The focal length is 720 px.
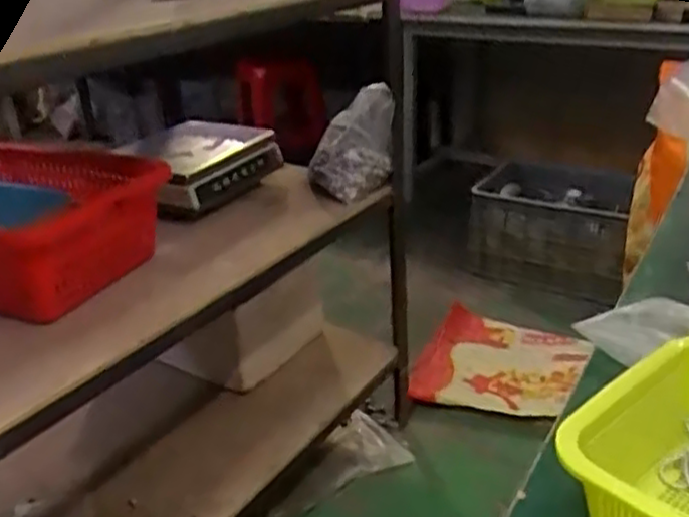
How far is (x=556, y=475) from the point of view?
462mm

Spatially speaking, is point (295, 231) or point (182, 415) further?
point (182, 415)

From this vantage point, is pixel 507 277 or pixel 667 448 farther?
pixel 507 277

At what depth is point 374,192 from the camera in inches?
52.72

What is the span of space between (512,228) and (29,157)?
132.1 cm

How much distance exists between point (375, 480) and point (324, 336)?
1.109ft

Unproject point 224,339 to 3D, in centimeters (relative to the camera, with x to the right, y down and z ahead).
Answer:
(-26.3, 17.8, 157.7)

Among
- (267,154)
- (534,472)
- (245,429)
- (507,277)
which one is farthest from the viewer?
(507,277)

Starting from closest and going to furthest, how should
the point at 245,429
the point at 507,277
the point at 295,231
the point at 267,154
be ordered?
the point at 295,231 < the point at 245,429 < the point at 267,154 < the point at 507,277

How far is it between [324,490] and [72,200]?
73.9 cm

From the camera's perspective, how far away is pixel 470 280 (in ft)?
7.472

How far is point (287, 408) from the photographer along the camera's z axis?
4.694 ft

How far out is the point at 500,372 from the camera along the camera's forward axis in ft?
5.597

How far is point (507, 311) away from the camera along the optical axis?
2167 mm

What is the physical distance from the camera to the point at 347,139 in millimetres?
1501

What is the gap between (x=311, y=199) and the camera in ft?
4.641

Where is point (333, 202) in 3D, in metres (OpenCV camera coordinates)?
(-0.021, -0.110, 1.405)

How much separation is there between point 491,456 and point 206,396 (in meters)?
0.617

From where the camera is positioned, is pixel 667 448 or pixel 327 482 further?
pixel 327 482

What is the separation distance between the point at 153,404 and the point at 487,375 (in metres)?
0.768

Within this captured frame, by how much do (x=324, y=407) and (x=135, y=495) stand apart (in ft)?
1.264

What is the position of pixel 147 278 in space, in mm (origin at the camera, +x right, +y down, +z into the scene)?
(-318, 32, 1161)

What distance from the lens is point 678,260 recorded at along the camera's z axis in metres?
0.696
